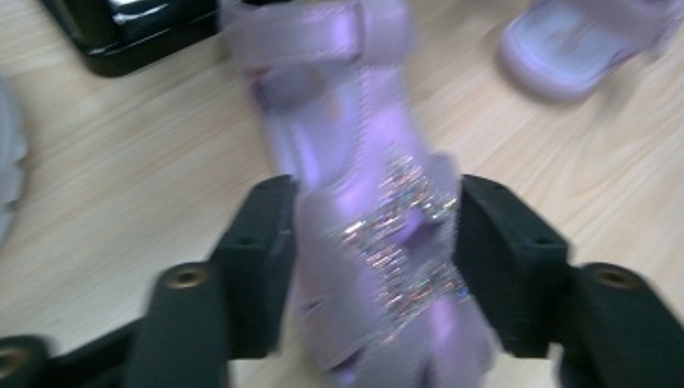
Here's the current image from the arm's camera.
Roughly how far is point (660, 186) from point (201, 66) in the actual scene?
229 mm
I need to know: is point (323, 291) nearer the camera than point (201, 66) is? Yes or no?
yes
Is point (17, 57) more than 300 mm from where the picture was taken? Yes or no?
no
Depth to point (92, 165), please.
154 mm
